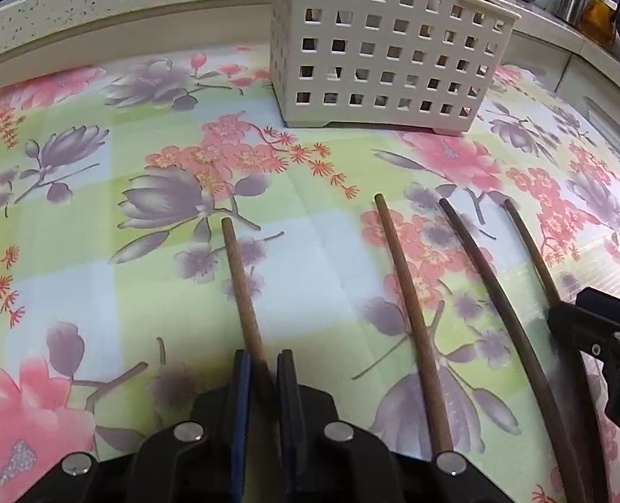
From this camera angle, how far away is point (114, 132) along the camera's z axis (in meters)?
0.205

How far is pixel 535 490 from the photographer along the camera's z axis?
10.8cm

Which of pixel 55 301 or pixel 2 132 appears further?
pixel 2 132

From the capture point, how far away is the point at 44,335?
120 millimetres

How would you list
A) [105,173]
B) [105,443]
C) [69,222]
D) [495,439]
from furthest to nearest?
[105,173] → [69,222] → [495,439] → [105,443]

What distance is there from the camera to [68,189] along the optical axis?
170 millimetres

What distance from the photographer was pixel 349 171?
204 millimetres

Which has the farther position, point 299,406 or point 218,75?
point 218,75

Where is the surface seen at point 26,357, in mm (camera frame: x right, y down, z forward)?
(-116, 43, 112)

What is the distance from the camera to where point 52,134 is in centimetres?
20.0

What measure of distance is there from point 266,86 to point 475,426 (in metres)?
0.256

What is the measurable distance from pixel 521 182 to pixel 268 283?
20.3 centimetres

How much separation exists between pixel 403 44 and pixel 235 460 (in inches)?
8.47

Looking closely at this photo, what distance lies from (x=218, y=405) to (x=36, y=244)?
0.443 ft

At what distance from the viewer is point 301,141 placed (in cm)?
21.6

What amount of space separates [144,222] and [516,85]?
453 millimetres

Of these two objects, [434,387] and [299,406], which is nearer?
[299,406]

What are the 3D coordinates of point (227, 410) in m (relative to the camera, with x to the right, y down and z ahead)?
(-0.020, 0.040, 0.084)

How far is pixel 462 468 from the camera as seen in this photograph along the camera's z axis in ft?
0.209

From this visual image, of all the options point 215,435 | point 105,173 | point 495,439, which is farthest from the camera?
point 105,173

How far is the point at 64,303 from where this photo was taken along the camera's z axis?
13.0 cm

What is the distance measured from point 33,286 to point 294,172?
5.80 inches

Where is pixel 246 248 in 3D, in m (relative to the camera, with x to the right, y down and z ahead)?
(-0.028, -0.001, 0.162)
